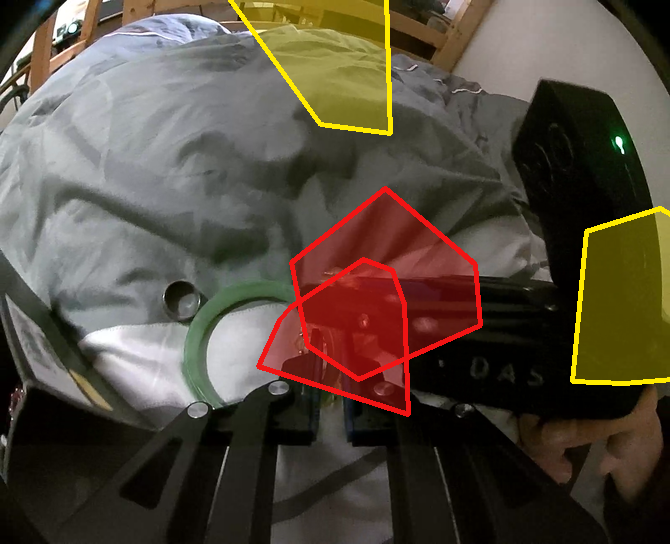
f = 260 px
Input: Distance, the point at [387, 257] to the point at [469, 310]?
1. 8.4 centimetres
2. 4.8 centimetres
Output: 1
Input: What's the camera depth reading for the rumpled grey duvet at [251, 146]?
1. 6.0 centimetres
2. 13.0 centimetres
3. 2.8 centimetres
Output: 2
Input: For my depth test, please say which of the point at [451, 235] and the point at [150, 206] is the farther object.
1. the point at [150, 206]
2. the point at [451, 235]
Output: 2
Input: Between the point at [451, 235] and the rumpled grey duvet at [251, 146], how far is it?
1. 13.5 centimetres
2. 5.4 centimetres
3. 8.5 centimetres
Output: 1
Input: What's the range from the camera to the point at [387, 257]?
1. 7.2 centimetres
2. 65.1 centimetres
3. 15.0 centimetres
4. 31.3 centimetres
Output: 3
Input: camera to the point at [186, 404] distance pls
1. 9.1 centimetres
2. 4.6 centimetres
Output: 1
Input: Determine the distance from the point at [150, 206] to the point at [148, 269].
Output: 3.2 centimetres
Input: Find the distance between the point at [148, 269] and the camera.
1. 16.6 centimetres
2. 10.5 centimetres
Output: 2
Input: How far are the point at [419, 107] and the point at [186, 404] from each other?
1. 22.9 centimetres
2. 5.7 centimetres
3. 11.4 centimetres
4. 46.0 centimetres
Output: 1
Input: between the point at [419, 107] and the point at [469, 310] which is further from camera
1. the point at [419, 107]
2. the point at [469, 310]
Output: 1
